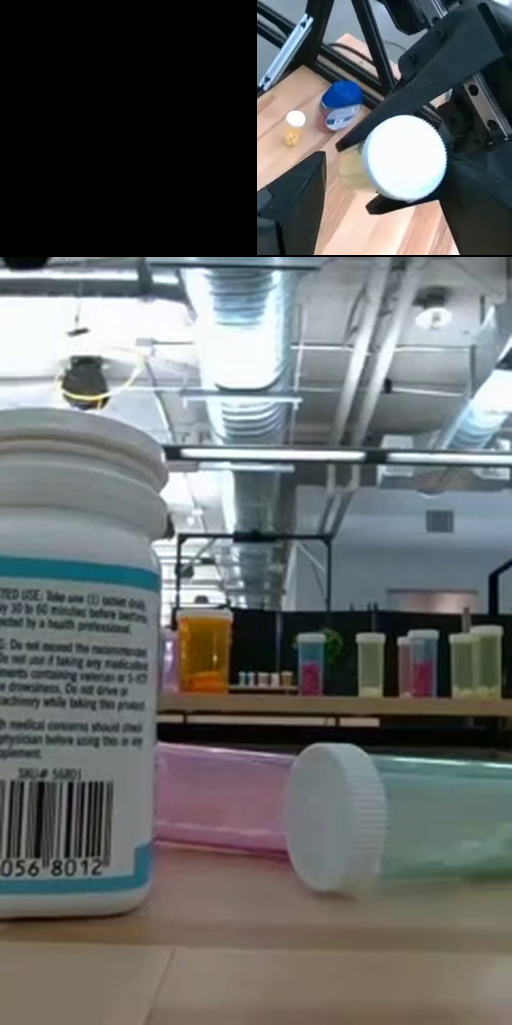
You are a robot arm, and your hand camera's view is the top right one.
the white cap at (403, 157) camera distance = 8.8 centimetres
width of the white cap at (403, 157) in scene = 2.7 centimetres
